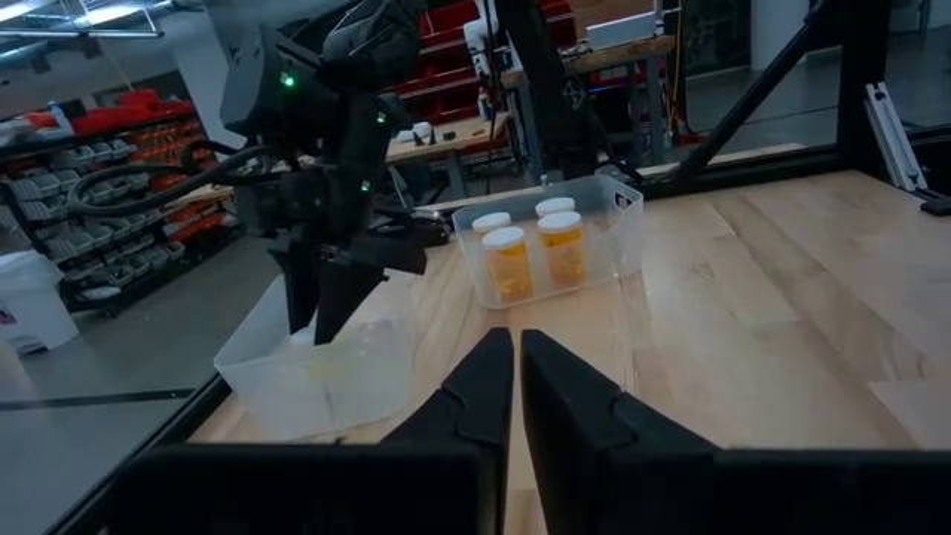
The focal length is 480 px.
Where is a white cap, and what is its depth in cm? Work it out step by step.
Pixel: (502, 238)
Opposite edges: (483, 238), (523, 238)
Span in pixels = 523 - 483 = 40 px
Physical span ≈ 4.4 cm
Distance = focal length × physical span / span in pixels = 480 × 4.4 / 40 = 52.8 cm
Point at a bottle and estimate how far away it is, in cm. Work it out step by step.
Pixel: (559, 225)
Opposite edges: (557, 212), (570, 286)
Span in pixels = √((570 - 557)² + (286 - 212)²) = 75 px
Physical span ≈ 8.0 cm
Distance = focal length × physical span / span in pixels = 480 × 8.0 / 75 = 51.2 cm
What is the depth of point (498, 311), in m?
0.517
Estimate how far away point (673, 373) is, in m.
0.371
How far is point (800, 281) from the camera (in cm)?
44.9
